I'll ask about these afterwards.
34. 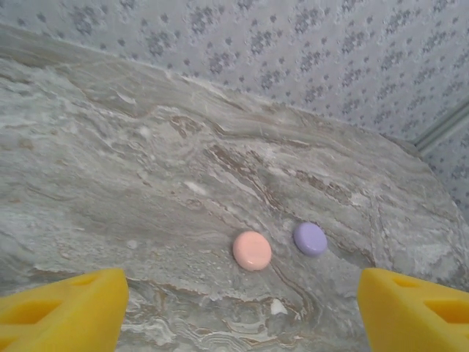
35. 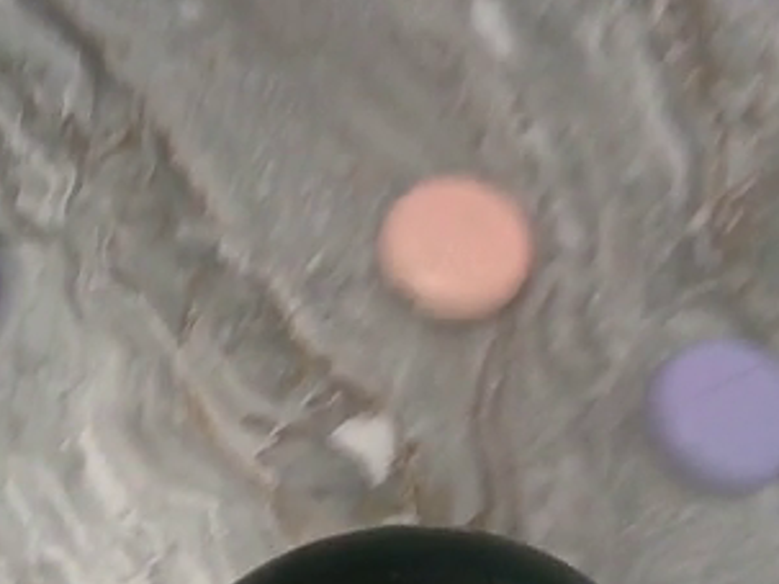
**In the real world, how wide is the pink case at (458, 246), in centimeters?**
About 4.8 cm

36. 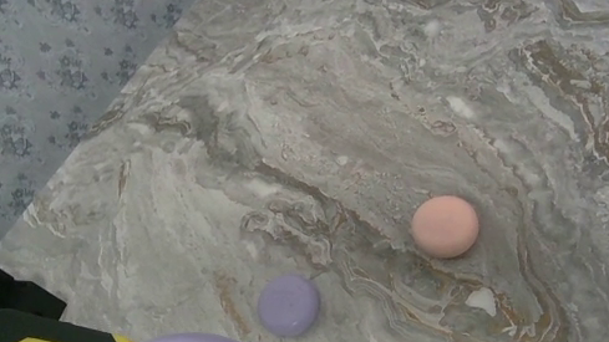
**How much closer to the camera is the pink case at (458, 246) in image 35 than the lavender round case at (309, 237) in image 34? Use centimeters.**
7.6 cm

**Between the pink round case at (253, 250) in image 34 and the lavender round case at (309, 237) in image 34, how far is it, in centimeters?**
About 9.6 cm

